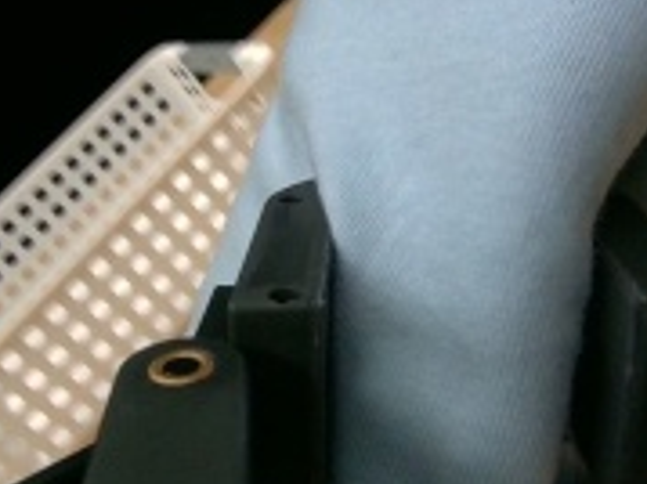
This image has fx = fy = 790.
I need to know: is the cloth located at (x=468, y=193) nearer the camera than pixel (x=52, y=334) is? (yes/no)
yes
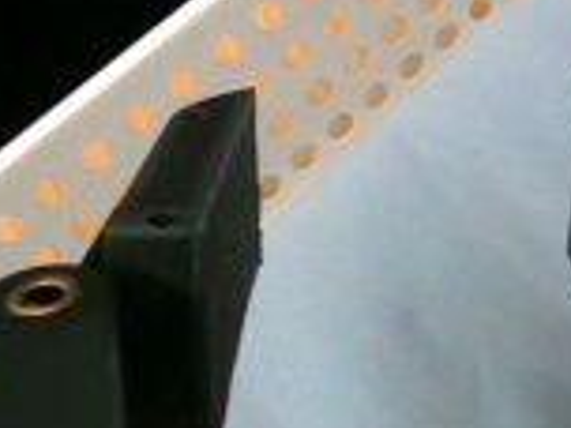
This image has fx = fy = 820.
I need to know: is the cloth located at (x=482, y=294) nearer the camera than pixel (x=294, y=35) is? (yes/no)
yes
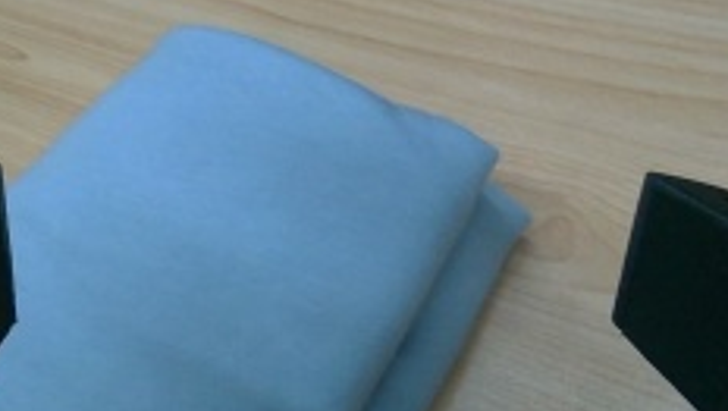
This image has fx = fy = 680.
I need to know: is pixel (x=327, y=54) nearer the camera than pixel (x=214, y=67) is? (yes/no)
no
